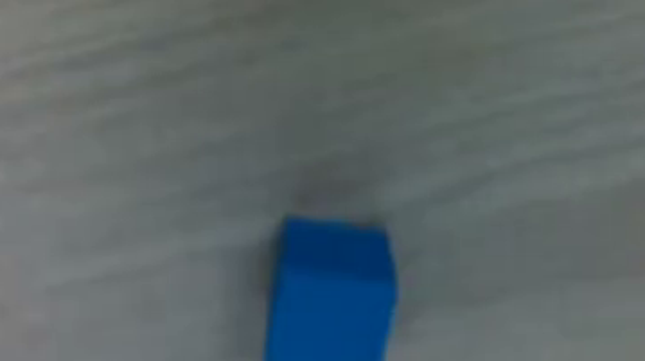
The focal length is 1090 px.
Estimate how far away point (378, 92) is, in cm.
25.3
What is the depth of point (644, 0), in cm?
24.8
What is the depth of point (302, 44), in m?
0.25
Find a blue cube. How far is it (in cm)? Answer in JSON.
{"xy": [335, 284], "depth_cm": 23.8}
